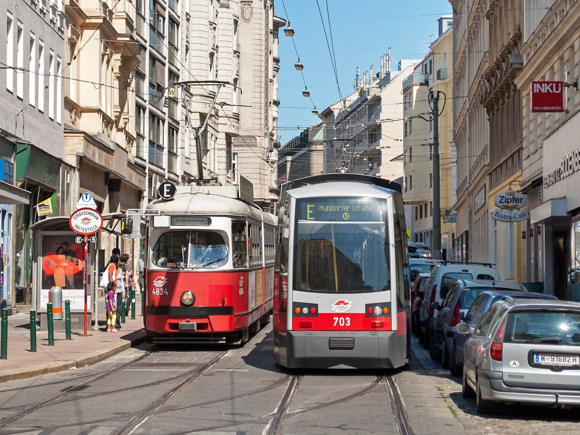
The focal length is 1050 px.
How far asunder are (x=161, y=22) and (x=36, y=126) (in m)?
21.1

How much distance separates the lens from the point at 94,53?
37962 mm

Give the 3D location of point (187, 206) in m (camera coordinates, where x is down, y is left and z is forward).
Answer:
(-0.22, 2.08, 21.30)

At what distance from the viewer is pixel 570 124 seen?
90.0ft

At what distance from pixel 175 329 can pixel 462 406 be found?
8.98 metres

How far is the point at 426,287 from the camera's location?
24236mm

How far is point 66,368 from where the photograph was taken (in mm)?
17261

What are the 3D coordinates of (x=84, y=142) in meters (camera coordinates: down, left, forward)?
(-2.56, 7.03, 35.93)

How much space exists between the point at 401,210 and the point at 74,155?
1969 cm

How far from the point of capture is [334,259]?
16.9 m

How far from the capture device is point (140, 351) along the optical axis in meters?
21.4

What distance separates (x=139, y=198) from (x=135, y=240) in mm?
1973

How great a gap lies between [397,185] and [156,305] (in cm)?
609

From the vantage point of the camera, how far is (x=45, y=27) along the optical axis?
32.8 metres

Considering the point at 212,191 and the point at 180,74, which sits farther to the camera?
the point at 180,74

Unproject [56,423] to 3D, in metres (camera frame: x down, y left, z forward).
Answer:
(2.21, 2.50, 11.25)

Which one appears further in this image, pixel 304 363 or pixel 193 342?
pixel 193 342

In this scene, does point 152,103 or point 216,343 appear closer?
point 216,343

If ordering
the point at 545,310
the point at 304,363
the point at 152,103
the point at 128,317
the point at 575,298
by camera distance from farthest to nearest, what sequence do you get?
the point at 152,103 > the point at 128,317 > the point at 575,298 > the point at 304,363 > the point at 545,310

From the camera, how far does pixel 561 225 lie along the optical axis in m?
31.6

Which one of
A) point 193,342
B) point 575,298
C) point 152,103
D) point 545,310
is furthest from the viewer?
point 152,103

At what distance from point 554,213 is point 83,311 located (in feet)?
41.5

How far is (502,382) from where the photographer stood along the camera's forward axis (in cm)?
1176
